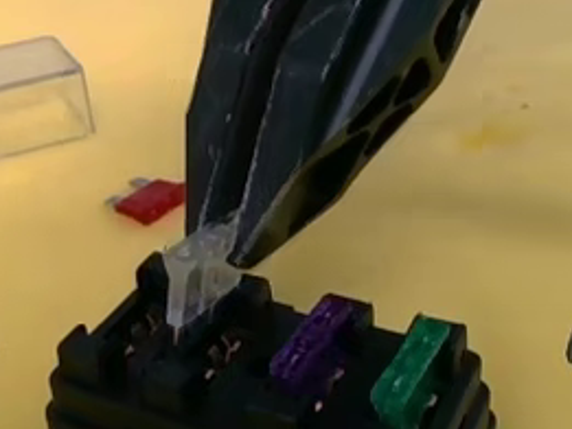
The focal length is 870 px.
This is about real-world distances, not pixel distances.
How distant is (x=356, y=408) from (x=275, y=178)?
35 millimetres

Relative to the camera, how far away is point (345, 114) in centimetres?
12.3

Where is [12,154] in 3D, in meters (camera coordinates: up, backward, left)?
(0.019, -0.275, 0.088)

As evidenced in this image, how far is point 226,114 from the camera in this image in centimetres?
13.0

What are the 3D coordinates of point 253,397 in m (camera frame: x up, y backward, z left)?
(-0.026, -0.123, 0.005)

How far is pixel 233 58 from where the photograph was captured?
0.426ft

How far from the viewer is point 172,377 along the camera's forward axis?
0.12 m

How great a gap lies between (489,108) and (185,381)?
0.594ft

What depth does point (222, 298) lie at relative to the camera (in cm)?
13.5

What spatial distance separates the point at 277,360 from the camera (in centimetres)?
12.6

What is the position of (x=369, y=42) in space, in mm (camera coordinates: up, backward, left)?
(23, -123, -11)

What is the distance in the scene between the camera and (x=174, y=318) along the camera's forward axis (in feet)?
0.43

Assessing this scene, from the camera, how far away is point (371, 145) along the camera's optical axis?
0.448 ft

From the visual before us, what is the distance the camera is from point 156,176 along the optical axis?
256 mm
